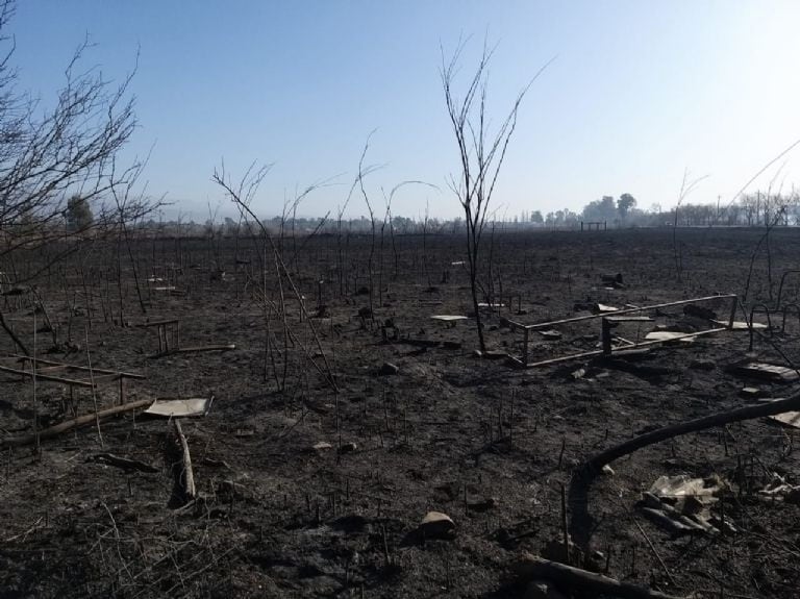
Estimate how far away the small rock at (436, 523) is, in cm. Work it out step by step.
Endpoints: (418, 525), (455, 525)
Physical size ≈ 20.6 cm
Size in the image = 455 - 418 = 37 px
Focal length ≈ 590 px
Distance from the camera = focal length · physical size / size in the image = 590 · 20.6 / 37 = 328.5 cm
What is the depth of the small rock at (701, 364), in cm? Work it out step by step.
Endpoints: (689, 365), (715, 365)
Physical size ≈ 30.9 cm
Size in the image = 715 - 689 = 26 px
Distance from the camera = focal length · physical size / size in the image = 590 · 30.9 / 26 = 701.2 cm
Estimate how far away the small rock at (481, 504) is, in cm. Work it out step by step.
Endpoints: (466, 508), (498, 502)
Physical size ≈ 19.7 cm
Size in the image = √((498 - 466)² + (508 - 502)²) = 33 px
Distance from the camera = focal length · physical size / size in the image = 590 · 19.7 / 33 = 352.2 cm
